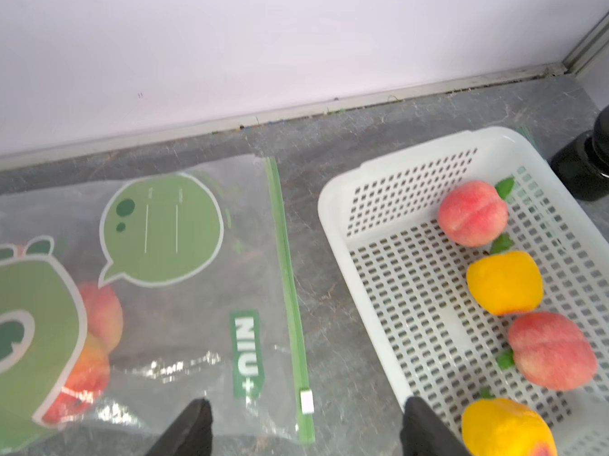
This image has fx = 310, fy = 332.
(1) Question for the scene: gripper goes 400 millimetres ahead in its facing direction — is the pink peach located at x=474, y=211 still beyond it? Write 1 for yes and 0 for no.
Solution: 0
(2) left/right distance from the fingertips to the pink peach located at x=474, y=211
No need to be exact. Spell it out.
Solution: One hundred ninety-seven millimetres to the right
